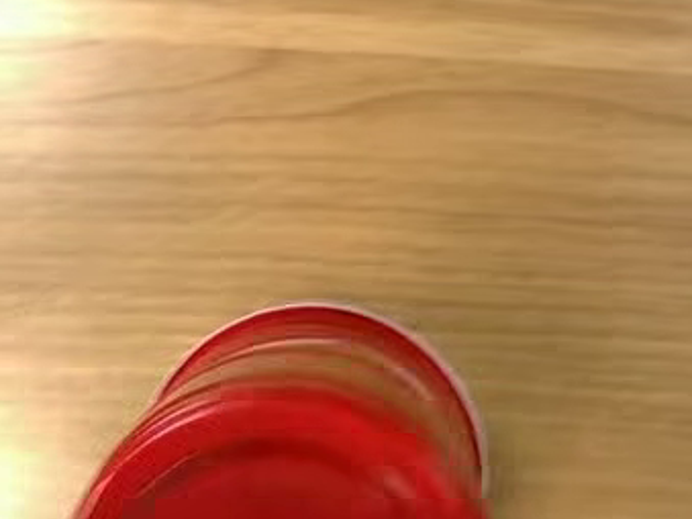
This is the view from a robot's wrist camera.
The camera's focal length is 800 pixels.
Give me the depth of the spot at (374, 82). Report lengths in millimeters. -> About 224 mm
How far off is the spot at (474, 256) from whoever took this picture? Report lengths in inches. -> About 8.6 in
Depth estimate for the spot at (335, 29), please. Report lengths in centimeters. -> About 22.6 cm
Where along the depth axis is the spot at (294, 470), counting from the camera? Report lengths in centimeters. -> About 10.2 cm
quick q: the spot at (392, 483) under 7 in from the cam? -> Yes
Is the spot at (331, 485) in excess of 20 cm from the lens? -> No
